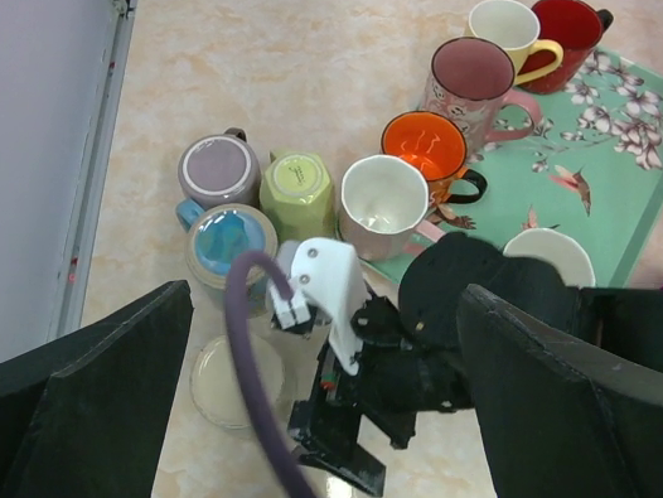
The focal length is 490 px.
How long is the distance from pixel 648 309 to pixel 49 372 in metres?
0.256

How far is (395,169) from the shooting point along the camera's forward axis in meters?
0.477

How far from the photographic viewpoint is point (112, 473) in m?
0.097

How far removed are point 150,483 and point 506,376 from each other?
0.087m

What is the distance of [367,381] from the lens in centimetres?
30.8

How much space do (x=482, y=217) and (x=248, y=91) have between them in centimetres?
33.8

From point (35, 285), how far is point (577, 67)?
69.4 cm

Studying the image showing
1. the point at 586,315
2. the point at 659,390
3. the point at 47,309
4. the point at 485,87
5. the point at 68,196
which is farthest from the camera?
the point at 68,196

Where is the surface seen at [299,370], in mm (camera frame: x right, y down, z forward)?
(-34, 125, 515)

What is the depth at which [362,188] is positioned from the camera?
479mm

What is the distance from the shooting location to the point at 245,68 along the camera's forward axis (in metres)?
0.655

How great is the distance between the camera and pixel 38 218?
0.549 m

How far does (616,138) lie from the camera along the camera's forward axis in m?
0.627

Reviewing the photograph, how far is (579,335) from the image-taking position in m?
0.248

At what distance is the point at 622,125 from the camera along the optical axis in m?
0.635

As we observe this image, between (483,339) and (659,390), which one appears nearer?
(659,390)

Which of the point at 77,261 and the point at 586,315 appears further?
the point at 77,261

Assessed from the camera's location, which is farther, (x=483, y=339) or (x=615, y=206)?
(x=615, y=206)

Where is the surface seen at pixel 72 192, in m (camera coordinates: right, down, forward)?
(-0.336, -0.074, 0.624)

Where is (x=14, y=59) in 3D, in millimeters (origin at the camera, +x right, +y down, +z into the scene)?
(-336, -200, 501)

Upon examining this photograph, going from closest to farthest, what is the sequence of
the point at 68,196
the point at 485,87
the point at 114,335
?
the point at 114,335 → the point at 485,87 → the point at 68,196

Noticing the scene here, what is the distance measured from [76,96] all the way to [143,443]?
2.123 ft

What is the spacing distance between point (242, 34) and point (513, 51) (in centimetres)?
36.3
